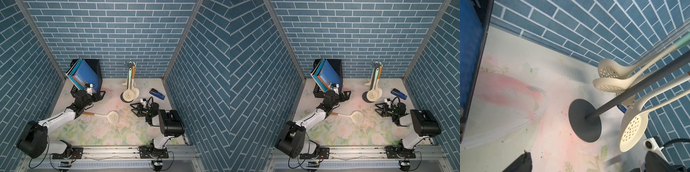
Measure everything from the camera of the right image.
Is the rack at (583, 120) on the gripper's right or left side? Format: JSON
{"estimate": "left"}

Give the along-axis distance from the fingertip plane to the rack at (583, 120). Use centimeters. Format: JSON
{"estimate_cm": 24.2}

